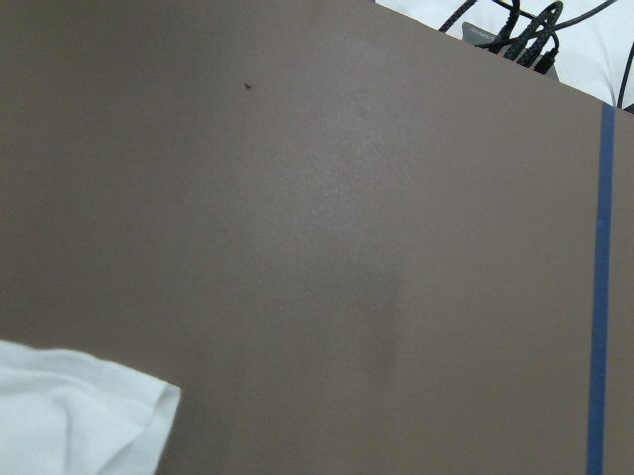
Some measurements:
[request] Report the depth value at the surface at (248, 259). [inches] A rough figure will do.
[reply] Estimated at 8 in.
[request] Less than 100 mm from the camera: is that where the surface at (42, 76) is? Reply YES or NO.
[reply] NO
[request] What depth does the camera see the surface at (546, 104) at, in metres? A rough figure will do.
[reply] Its depth is about 0.28 m.
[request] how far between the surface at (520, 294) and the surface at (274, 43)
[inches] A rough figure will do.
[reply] Roughly 7 in in a straight line.
